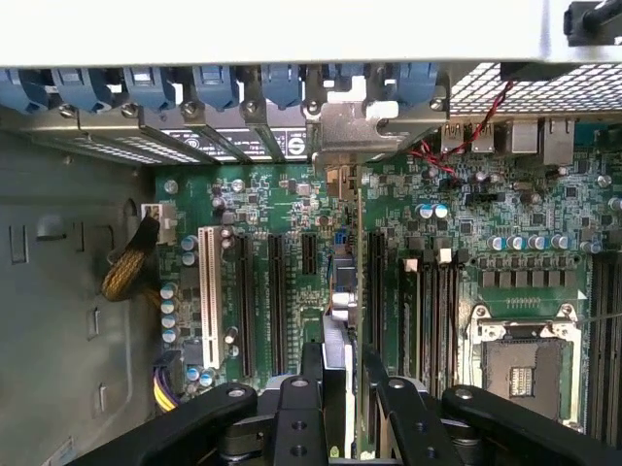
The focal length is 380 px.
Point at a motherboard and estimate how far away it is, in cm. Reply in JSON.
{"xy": [480, 266], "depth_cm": 24.0}
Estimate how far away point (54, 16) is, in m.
0.082
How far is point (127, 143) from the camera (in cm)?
15.3
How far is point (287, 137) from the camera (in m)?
0.165
